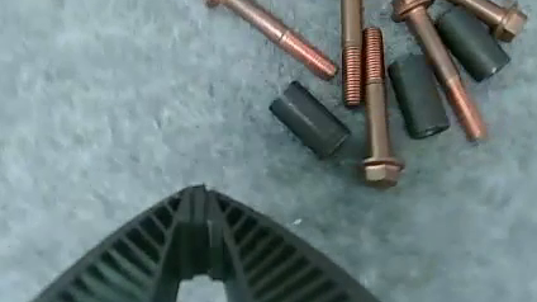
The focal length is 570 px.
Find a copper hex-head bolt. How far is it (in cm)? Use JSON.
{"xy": [383, 168], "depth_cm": 23.9}
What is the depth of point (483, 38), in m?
0.258
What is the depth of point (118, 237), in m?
0.110
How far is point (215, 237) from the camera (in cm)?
11.6
